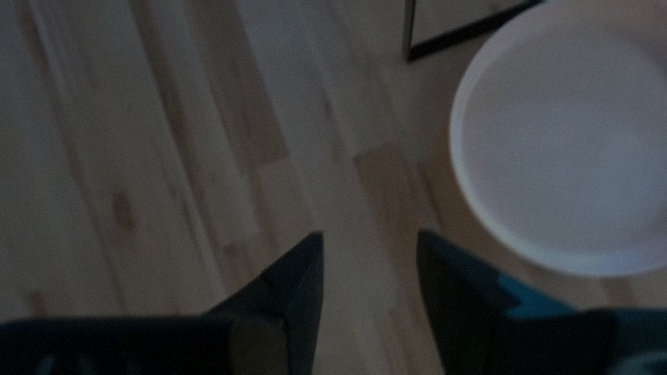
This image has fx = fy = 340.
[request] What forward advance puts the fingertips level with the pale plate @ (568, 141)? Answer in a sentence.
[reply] The pale plate @ (568, 141) is 14.1 centimetres ahead.
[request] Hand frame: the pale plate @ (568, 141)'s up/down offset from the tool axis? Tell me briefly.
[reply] Just 0.3 centimetres up.
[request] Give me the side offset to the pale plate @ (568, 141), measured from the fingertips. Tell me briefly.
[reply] Probably 15.3 centimetres to the right.
